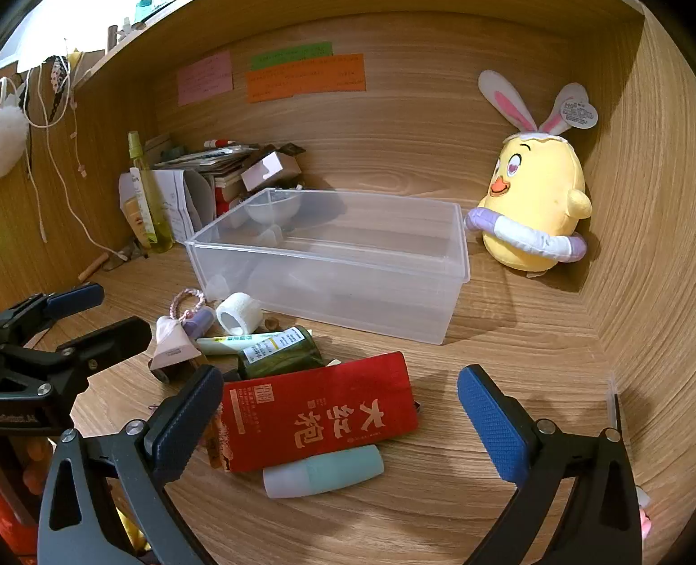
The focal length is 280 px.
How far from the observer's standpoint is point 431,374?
0.204 meters

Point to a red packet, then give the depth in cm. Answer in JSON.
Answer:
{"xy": [318, 410], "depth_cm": 14.7}

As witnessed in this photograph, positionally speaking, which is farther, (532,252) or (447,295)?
(532,252)

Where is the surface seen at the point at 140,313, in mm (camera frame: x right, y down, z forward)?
(-258, 36, 274)

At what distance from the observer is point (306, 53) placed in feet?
1.068

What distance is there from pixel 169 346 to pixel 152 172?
35.7 centimetres

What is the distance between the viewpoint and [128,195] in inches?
15.04

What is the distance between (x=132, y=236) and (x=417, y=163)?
1.883 feet

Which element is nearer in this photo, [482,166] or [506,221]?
[506,221]

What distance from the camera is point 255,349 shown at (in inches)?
7.04

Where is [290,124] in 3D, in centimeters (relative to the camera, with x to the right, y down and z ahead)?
(-9.5, -26.7, 40.7)

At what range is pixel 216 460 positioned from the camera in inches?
5.15

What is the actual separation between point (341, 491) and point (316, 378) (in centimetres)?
7.4

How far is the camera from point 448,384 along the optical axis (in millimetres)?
194

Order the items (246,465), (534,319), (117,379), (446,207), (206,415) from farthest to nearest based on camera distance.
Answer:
(446,207), (534,319), (117,379), (246,465), (206,415)

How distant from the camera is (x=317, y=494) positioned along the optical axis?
131 millimetres

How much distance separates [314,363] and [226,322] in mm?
103

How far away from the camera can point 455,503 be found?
11.8 cm
